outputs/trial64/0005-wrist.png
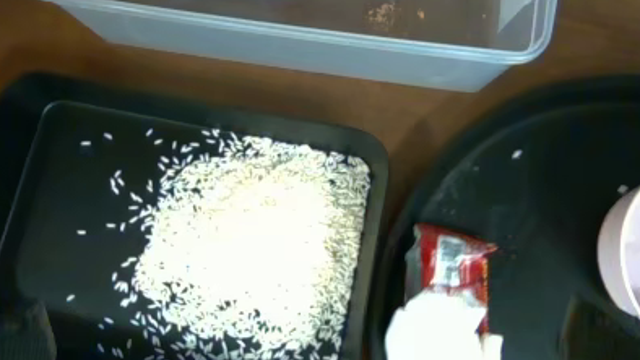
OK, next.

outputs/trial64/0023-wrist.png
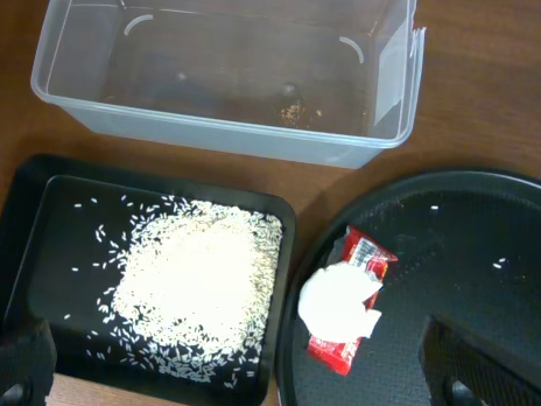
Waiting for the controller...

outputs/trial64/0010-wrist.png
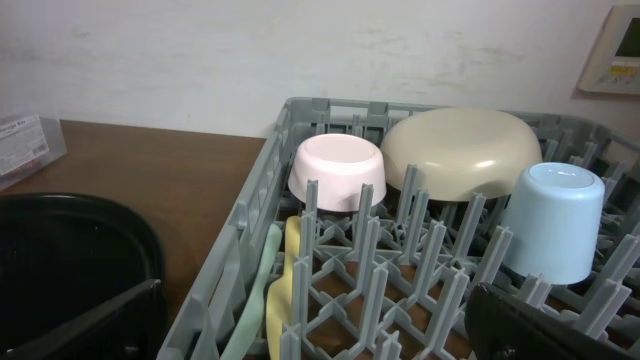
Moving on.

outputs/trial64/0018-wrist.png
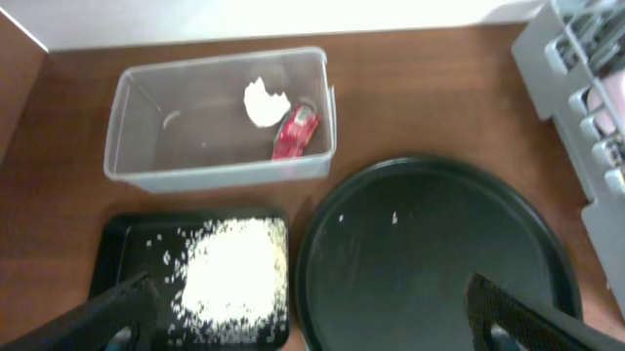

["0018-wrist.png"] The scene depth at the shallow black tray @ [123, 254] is 47.4 centimeters.
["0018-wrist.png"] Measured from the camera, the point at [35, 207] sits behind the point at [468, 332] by 11.0 centimeters.
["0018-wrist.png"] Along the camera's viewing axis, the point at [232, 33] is 62.3 centimeters out.
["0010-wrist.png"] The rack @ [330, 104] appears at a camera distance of 54.4 centimeters.
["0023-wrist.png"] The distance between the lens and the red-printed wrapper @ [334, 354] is 34.6 centimeters.
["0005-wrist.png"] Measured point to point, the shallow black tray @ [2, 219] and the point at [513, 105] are 37.1 centimeters apart.
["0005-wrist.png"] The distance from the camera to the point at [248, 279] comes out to 36.8 centimeters.
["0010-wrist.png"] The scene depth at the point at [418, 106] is 53.7 centimeters.
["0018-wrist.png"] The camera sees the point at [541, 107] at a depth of 51.4 centimeters.
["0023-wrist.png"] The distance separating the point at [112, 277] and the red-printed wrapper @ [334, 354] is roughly 22.2 centimeters.
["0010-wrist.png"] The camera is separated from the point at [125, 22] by 57.1 centimeters.
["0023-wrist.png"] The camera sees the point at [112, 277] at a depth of 36.0 centimeters.
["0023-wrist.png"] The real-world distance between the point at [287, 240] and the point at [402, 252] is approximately 11.5 centimeters.
